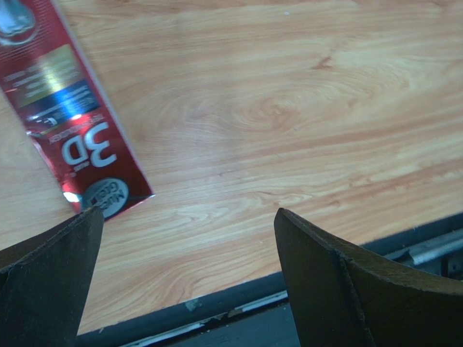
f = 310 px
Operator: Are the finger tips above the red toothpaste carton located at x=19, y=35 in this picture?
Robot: no
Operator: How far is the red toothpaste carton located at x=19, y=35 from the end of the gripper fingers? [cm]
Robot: 15 cm
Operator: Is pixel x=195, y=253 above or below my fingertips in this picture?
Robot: below
